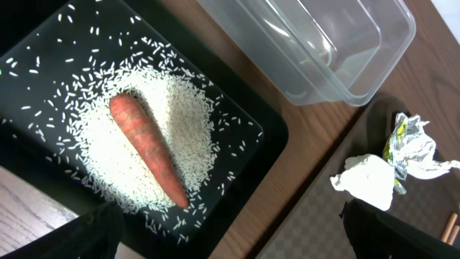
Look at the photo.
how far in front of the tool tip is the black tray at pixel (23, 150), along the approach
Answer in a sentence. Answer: Moving straight along its axis, the tool tip reaches the level of the black tray at pixel (23, 150) after 11 cm.
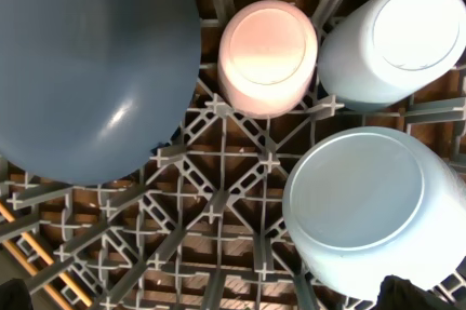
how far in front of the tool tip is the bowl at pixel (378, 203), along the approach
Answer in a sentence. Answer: Moving straight along its axis, the tool tip reaches the level of the bowl at pixel (378, 203) after 11 cm.
